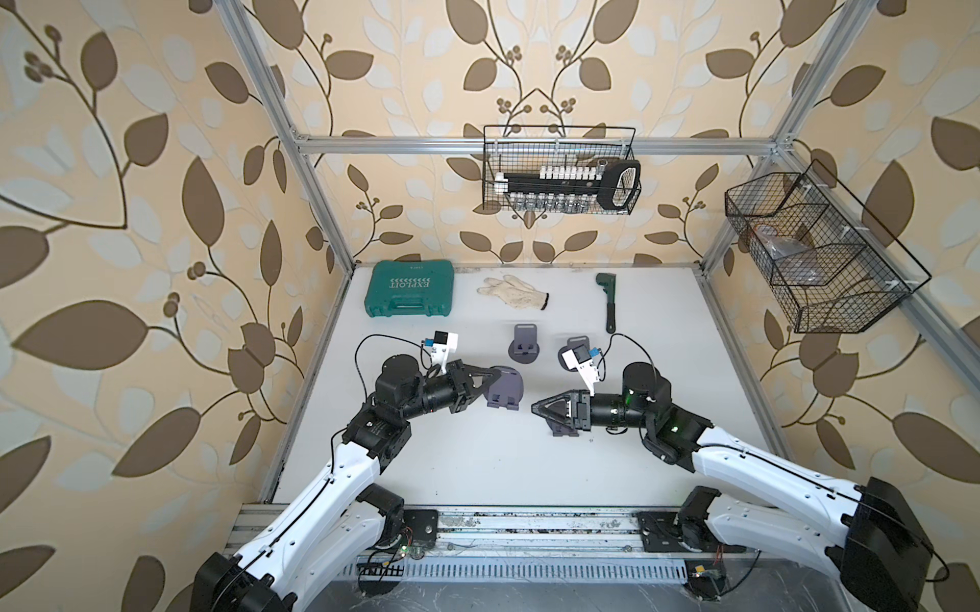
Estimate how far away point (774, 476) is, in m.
0.485
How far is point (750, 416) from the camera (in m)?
0.915
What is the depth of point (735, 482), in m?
0.527
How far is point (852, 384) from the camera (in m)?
0.752
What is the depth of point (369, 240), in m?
1.191
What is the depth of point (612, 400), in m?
0.643
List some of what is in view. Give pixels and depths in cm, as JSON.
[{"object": "grey phone stand", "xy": [507, 391], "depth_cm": 70.1}, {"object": "grey phone stand", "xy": [581, 342], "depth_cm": 95.7}, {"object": "green black handled tool", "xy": [609, 280], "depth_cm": 116.7}, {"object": "aluminium mounting rail", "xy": [462, 532], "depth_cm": 76.9}, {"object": "socket bit set holder", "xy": [611, 184], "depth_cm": 83.8}, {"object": "plastic bag in basket", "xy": [792, 256], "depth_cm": 70.5}]
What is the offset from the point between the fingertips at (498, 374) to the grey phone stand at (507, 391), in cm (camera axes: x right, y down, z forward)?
1.7, 2.8, -1.8
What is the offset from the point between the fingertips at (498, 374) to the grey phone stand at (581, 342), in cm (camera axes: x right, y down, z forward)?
20.8, -3.5, 23.8
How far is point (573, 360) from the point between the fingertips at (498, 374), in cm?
14.6
